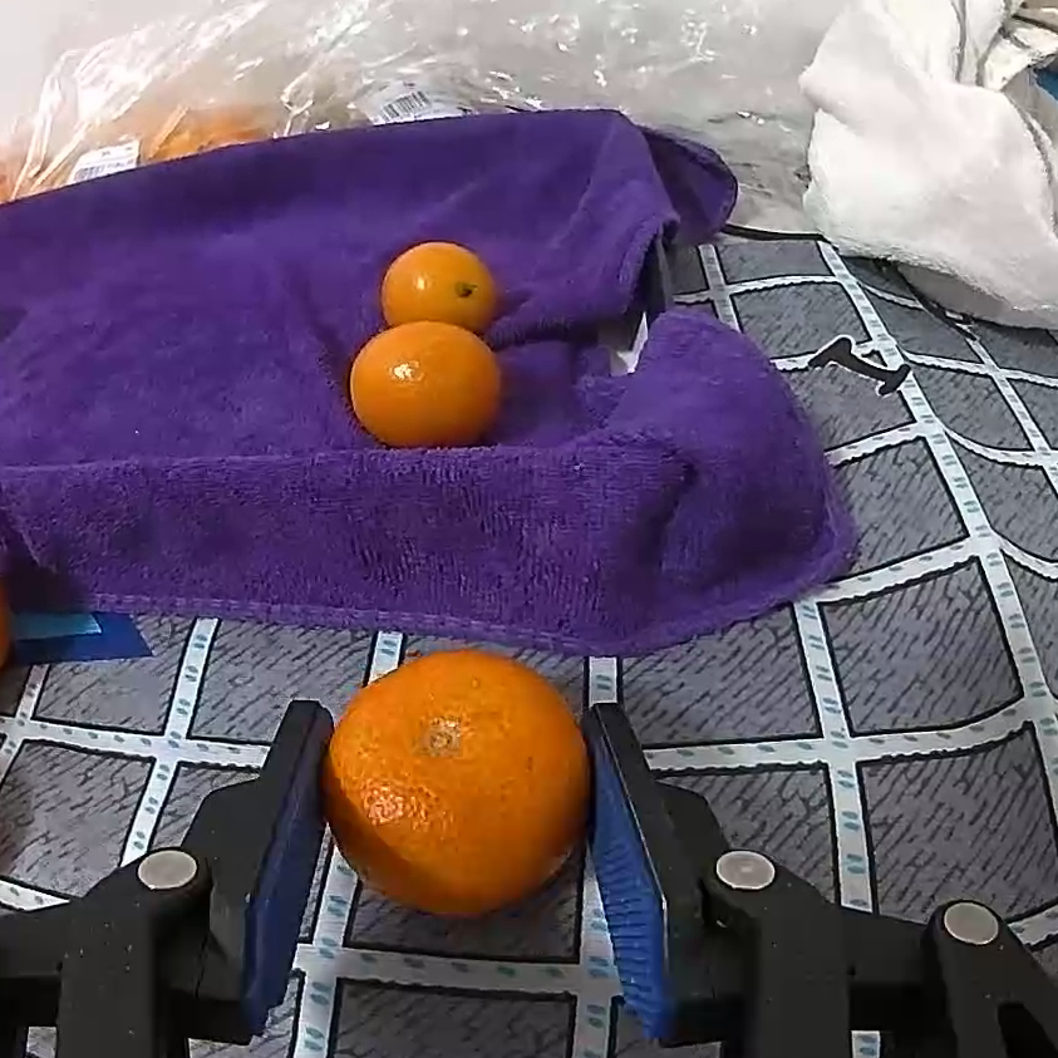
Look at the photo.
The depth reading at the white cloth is 18 centimetres.
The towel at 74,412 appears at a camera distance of 23 centimetres.
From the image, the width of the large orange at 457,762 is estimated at 4 centimetres.
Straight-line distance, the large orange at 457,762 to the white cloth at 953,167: 22 centimetres.
